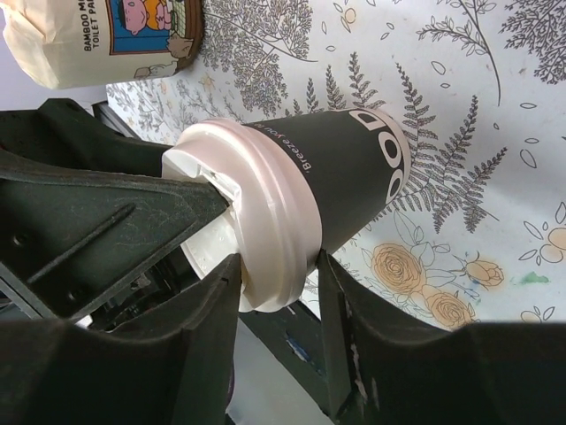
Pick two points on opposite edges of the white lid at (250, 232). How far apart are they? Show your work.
Physical size ≈ 8.4 cm
Edge pixels: (221, 118), (271, 311)
Apparent size = √((271 - 221)² + (311 - 118)²) = 199 px
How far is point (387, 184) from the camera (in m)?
0.183
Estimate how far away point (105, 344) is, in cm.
4.1
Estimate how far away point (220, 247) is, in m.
0.157
